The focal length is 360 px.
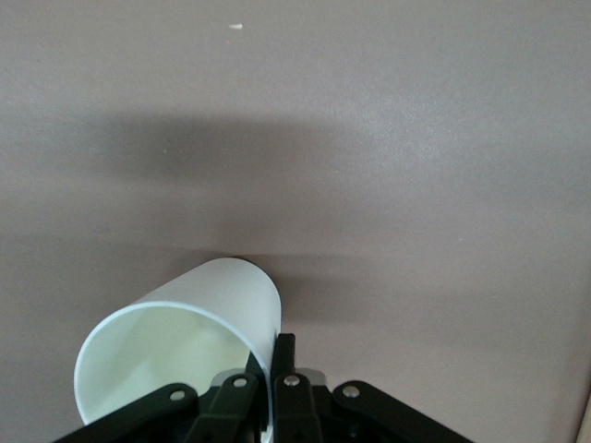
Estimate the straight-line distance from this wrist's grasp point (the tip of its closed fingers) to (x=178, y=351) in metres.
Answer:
0.056

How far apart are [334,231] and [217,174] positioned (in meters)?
0.071

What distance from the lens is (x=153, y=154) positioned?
0.191 metres

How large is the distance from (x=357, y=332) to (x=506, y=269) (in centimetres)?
9.2

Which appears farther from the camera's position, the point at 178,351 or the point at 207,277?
the point at 178,351

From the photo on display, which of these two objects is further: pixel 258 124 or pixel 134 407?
pixel 258 124

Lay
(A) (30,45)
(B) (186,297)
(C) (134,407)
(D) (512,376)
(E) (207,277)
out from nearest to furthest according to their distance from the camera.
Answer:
(C) (134,407) → (B) (186,297) → (E) (207,277) → (A) (30,45) → (D) (512,376)

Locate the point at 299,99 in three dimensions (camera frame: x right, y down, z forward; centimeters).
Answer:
(0.1, -6.4, 18.4)

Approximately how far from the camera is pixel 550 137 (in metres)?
0.185

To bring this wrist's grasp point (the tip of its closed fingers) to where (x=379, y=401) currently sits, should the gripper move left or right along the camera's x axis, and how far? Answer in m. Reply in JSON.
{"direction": "right", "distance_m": 0.035}

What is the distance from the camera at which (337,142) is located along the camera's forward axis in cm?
18.8

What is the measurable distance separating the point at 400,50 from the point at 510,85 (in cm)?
5.9

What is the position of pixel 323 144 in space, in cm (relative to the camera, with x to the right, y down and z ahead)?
(1.4, -4.1, 18.8)

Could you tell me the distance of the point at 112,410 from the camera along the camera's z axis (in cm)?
14.0

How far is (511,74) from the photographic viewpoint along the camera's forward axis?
178 millimetres

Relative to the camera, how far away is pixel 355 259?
20.2 centimetres

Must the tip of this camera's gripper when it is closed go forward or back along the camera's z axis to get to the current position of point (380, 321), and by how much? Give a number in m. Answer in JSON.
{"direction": "forward", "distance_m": 0.046}

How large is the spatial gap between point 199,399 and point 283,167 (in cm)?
11.8

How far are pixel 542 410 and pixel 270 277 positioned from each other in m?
0.189

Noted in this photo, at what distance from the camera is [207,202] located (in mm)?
196

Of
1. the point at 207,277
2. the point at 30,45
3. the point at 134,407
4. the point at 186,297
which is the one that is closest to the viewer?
the point at 134,407

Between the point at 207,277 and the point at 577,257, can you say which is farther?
the point at 577,257

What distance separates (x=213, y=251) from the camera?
0.202m

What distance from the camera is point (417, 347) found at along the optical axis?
0.698 ft

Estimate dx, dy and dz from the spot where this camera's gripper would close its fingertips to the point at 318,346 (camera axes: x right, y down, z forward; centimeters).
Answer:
(2.3, 1.4, 5.0)

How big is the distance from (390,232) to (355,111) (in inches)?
2.66

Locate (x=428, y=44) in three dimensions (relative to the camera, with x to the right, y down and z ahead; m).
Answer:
(0.065, -0.089, 0.176)
